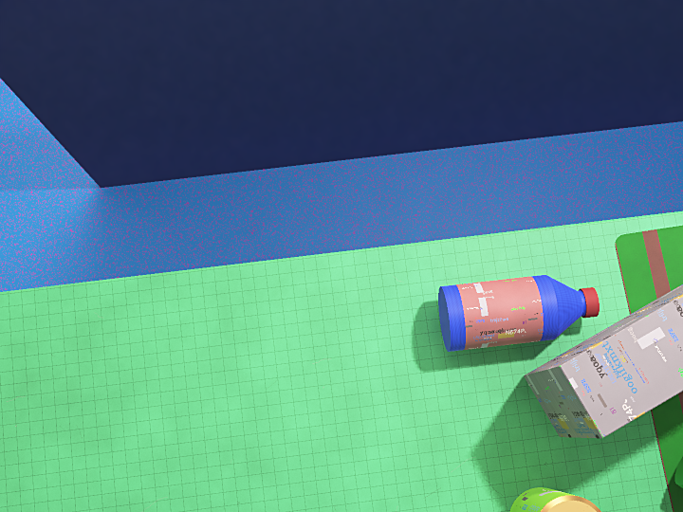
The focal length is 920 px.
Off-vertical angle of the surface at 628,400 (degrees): 90
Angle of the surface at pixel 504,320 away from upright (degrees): 71
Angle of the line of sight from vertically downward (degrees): 11
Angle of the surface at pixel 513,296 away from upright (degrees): 69
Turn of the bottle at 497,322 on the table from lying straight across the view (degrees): 7
